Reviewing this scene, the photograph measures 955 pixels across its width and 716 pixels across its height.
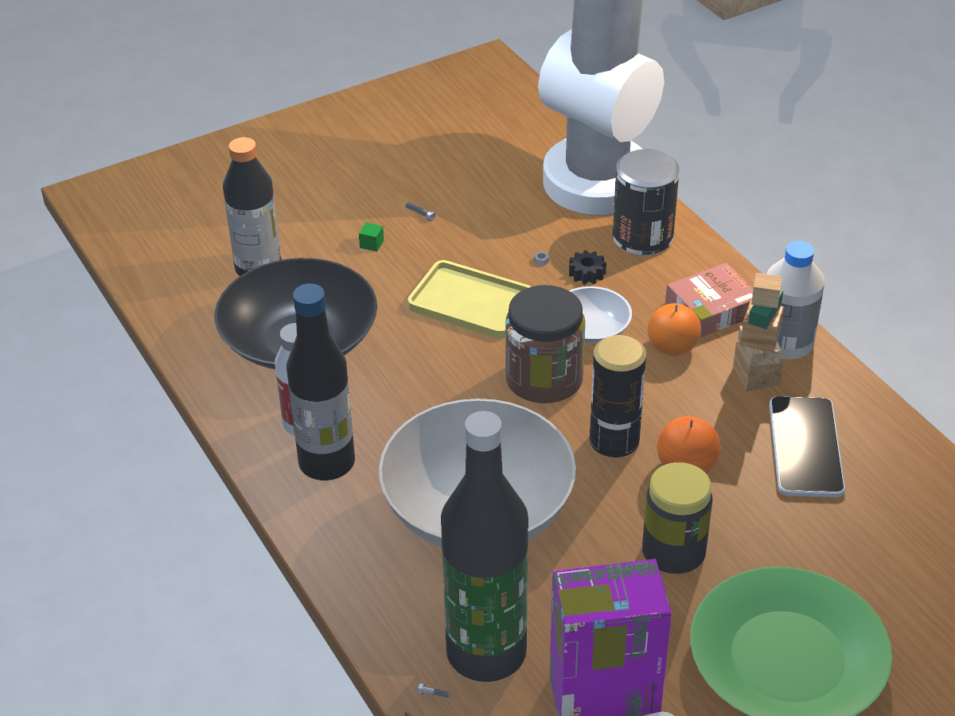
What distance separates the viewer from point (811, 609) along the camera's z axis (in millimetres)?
1565

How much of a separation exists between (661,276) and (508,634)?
61.0cm

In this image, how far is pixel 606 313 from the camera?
74.27 inches

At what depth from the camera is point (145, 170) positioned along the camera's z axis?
2110 millimetres

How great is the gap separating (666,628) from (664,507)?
179 millimetres

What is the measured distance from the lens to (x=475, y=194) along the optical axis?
6.772 feet

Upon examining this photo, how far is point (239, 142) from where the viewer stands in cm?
185.0

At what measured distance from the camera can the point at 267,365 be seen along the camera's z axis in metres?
1.781

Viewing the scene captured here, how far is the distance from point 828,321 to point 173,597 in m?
1.242

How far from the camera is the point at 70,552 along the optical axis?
252.7cm

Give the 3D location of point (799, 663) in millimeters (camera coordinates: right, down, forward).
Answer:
(300, 285, 1523)

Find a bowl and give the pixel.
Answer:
(271,306)

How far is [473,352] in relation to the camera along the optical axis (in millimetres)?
1848

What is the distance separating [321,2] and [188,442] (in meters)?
1.398

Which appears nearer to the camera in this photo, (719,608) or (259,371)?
(719,608)

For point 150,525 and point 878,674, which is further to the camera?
point 150,525

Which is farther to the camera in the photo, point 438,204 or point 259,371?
point 438,204

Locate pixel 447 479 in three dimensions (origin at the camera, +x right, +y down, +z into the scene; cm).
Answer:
(-3.1, 12.6, 169.6)
